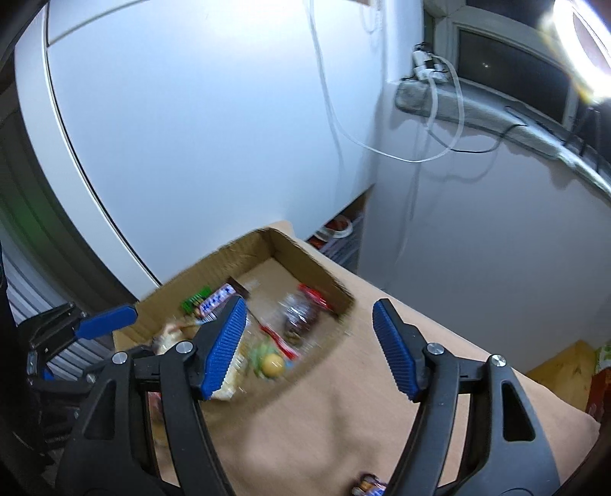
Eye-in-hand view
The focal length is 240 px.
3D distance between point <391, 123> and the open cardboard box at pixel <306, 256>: 48.0 centimeters.
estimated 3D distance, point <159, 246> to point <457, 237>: 70.2 centimeters.
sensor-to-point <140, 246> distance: 24.9 centimeters.
